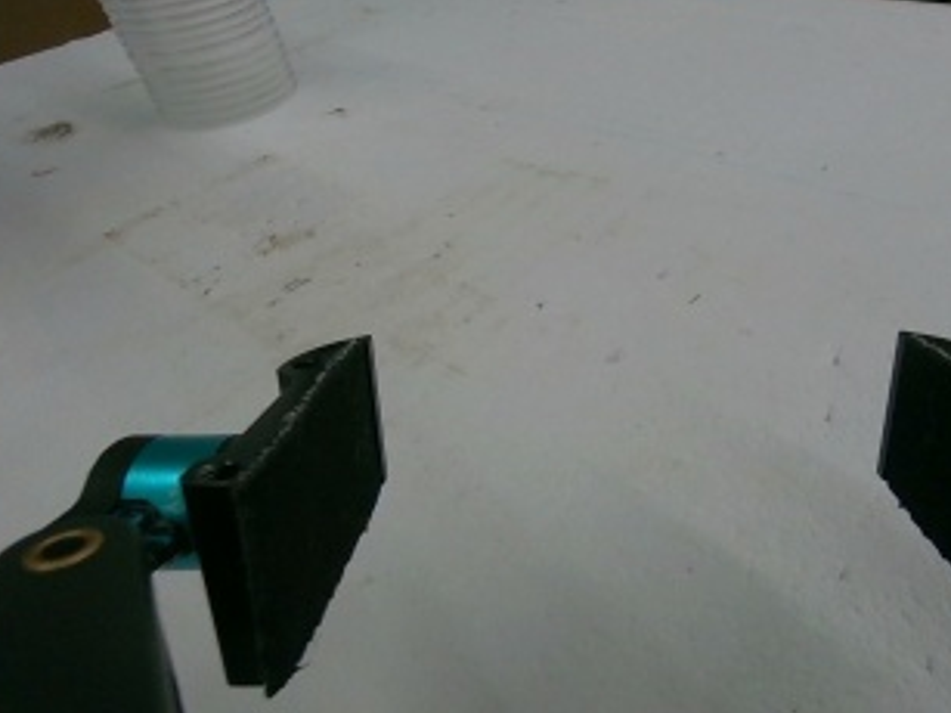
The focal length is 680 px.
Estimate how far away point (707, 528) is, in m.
0.138
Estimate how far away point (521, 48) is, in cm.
36.6
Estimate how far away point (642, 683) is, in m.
0.117
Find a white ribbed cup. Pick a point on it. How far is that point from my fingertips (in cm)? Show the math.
Where the fingertips would meet: pixel (613, 382), depth ≈ 11.2 cm
White ribbed cup: pixel (196, 41), depth ≈ 30.4 cm
Ahead = object depth - fingertip depth = 30.4 - 11.2 = 19.2 cm
Right of the fingertips ≈ -17.4 cm
Down from the fingertips ≈ -14.3 cm
Total distance = sqrt(ahead^2 + right^2 + down^2) = sqrt(19.2^2 + (-17.4)^2 + (-14.3)^2) = 29.6 cm
